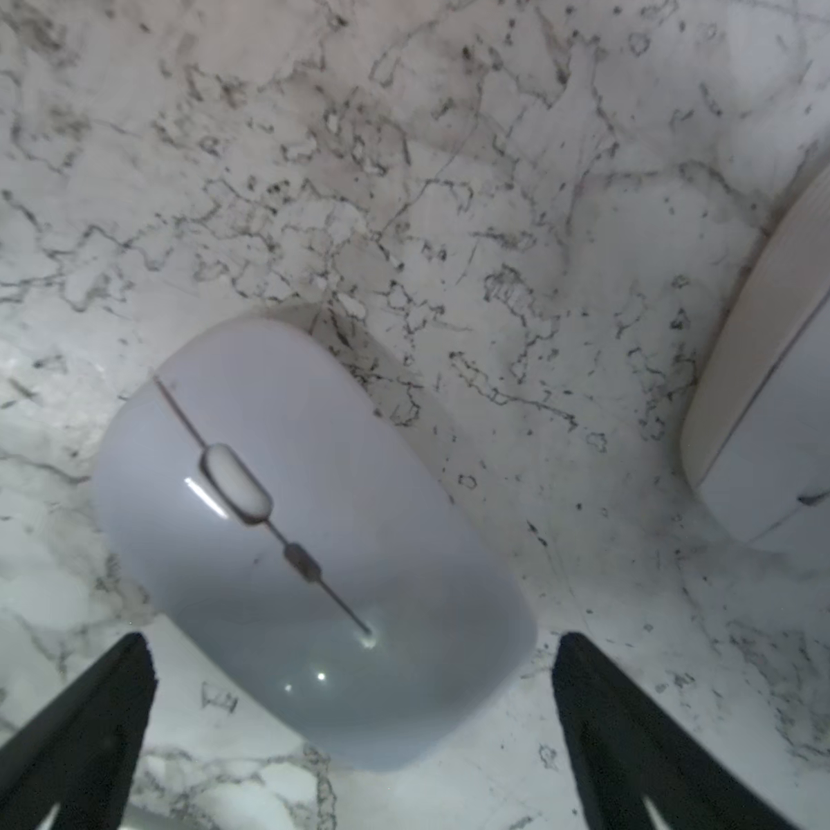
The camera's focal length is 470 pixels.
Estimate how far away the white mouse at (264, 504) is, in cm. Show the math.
Physical size ≈ 9.1 cm
Opposite edges: (155, 378), (455, 725)
Apparent size = √((455 - 155)² + (725 - 378)²) = 459 px
Depth = focal length · physical size / apparent size = 470 · 9.1 / 459 = 9.3 cm
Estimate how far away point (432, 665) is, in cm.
9.5
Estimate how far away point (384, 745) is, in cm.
9.9
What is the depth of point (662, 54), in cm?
10.7
